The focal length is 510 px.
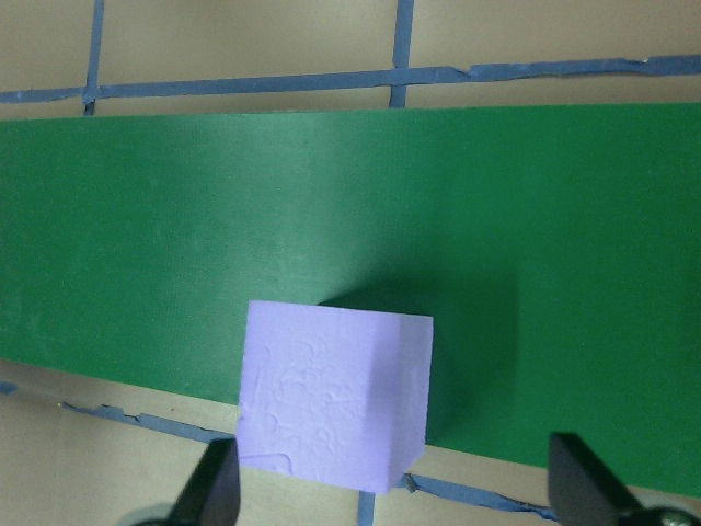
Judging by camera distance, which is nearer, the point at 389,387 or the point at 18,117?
the point at 389,387

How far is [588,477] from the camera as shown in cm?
12.0

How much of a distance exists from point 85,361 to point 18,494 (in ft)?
0.704

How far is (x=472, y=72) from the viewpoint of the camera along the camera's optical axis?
0.938 ft

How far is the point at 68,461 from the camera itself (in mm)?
390

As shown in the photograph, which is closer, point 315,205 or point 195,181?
point 315,205

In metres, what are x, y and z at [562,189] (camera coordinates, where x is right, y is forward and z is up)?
(0.085, 0.207, 0.030)

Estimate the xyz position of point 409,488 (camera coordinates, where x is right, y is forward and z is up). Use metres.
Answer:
(0.031, 0.294, -0.131)

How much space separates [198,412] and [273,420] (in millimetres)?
189

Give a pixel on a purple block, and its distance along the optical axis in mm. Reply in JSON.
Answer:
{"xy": [334, 407], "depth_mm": 176}

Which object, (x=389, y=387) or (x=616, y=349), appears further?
(x=616, y=349)

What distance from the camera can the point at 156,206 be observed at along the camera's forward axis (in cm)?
27.8

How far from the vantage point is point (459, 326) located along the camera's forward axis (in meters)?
0.220

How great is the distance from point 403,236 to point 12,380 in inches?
14.48

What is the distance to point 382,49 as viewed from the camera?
304 mm

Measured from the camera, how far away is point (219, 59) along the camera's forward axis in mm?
344

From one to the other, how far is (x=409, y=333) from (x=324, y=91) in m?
0.191

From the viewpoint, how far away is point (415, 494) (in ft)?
0.973
